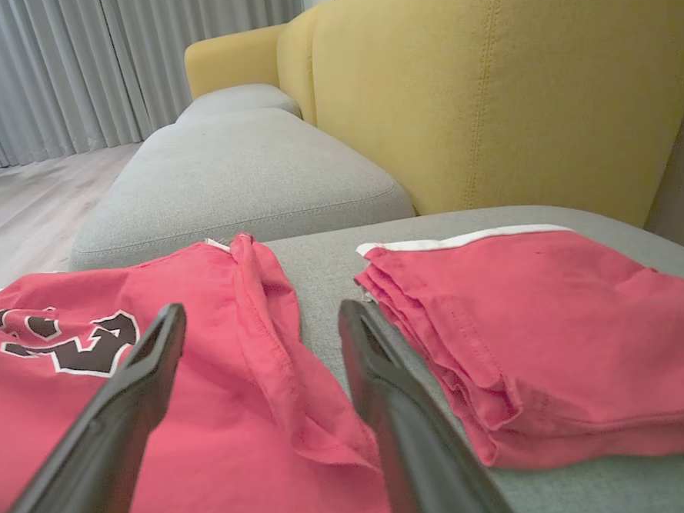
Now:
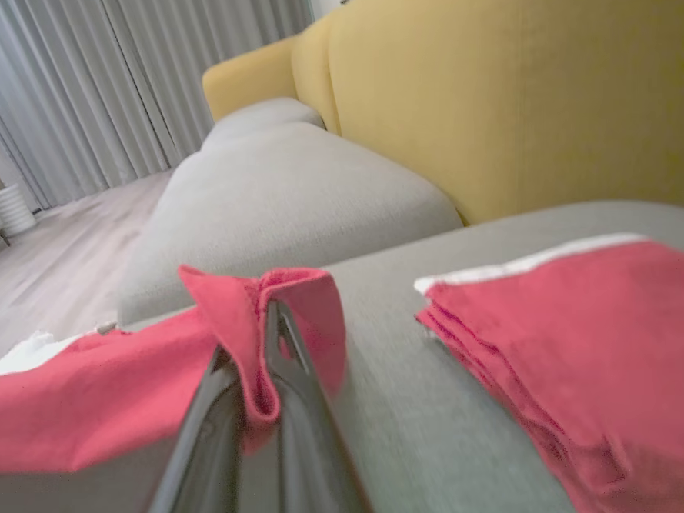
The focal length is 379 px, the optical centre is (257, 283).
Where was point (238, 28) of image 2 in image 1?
[228, 10]
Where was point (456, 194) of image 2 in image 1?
[414, 189]
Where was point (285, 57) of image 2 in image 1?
[270, 44]
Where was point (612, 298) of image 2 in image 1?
[529, 270]
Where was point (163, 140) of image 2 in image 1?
[138, 111]
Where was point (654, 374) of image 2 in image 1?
[554, 332]
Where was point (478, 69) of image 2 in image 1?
[446, 69]
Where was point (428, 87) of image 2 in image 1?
[401, 84]
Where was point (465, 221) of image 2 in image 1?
[418, 212]
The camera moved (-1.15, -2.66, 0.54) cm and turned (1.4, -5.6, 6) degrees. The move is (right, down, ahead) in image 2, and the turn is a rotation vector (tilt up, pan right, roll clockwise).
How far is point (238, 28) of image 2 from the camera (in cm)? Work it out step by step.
Match in image 1: (228, 10)
Lens distortion: small
Corrected for the turn = (228, 10) rotated by (-1.4, 5.6, -6) degrees = (238, 28)
Disparity in x = 238 − 238 = 0 px, too small to triangulate
Depth ≈ 304.5 cm
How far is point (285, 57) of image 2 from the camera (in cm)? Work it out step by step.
Match in image 1: (270, 44)
Lens distortion: small
Corrected for the turn = (270, 44) rotated by (-1.4, 5.6, -6) degrees = (282, 54)
Disparity in x = 282 − 285 = -3 px, too small to triangulate
Depth ≈ 237.1 cm
